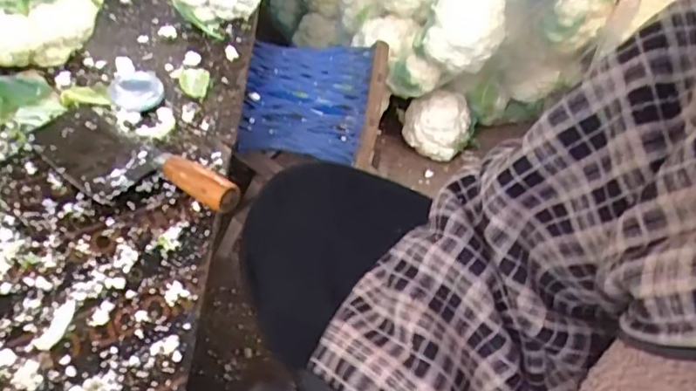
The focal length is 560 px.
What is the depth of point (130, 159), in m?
0.59
